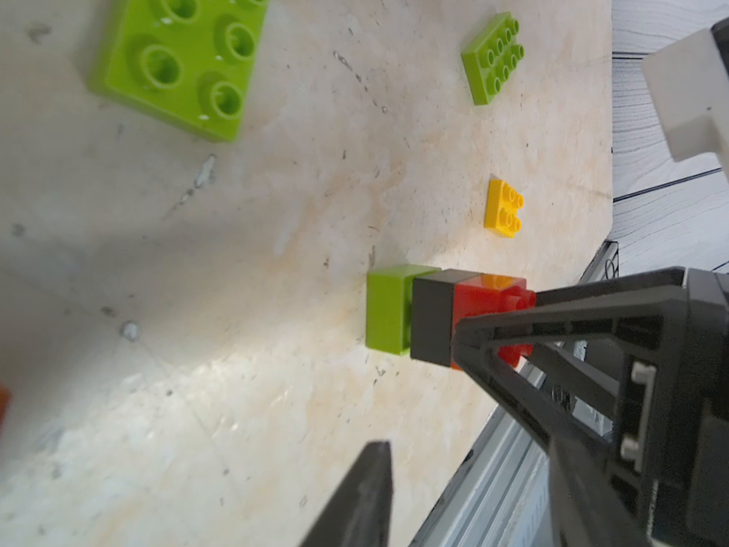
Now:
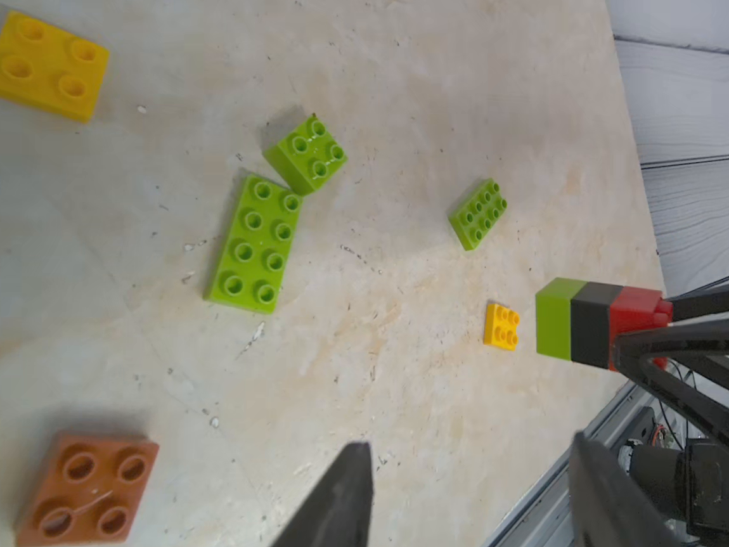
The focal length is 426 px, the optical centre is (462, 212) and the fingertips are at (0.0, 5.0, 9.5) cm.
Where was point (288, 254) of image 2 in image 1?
[258, 37]
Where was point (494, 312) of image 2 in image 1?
[500, 190]
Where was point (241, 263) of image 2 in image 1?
[172, 23]
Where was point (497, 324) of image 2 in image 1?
[503, 206]
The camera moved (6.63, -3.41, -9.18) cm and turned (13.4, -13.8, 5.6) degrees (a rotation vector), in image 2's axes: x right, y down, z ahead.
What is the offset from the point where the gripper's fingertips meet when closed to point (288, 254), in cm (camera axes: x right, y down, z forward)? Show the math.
Same point in image 1: (258, 37)
Lens distortion: small, but non-square pixels can throw off triangulation
Depth by eye ≈ 23.6 cm
Right of the camera = (x - centre x) * depth / focal length = (288 - 462) * 23.6 / 426 = -9.6 cm
Down from the camera = (y - centre y) * depth / focal length = (254 - 212) * 23.6 / 426 = 2.3 cm
Offset = (right, down, depth) - fingertips = (-9.6, 2.3, 23.6) - (0.0, 5.0, 9.5) = (-9.6, -2.7, 14.1) cm
Is that point where the fingertips would close? no
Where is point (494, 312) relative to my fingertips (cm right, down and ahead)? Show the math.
Same point in image 1: (500, 190)
Lens distortion: small
With the camera's turn undone = (500, 190) rotated by (-13.4, 13.8, -5.6) degrees = (612, 283)
Shift in x = 612 - 494 = 118 px
Pixels from centre = 612 - 462 = 150 px
Depth = (focal length * move right - pixels from centre * move ahead) / shift = (426 * 6.63 - 150 * (-9.18)) / 118 = (2824.38 - (-1377)) / 118 = 4201.38 / 118 = 35.6 cm
Right of the camera ≈ 2.7 cm
Down from the camera ≈ 7.8 cm
Offset = (right, down, depth) - fingertips = (2.7, 7.8, 35.6) - (0.0, 5.0, 9.5) = (2.7, 2.8, 26.1) cm
Is that point where the fingertips would close? no
